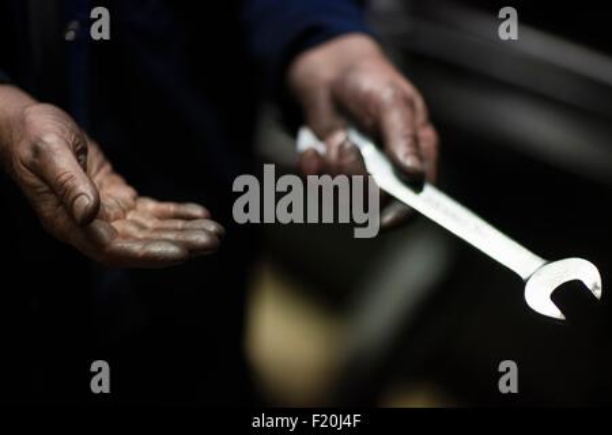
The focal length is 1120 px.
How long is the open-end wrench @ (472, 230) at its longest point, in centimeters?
In real life, the open-end wrench @ (472, 230) is about 24.0 cm long.
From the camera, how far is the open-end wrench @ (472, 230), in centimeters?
The open-end wrench @ (472, 230) has a depth from the camera of 79.1 cm.
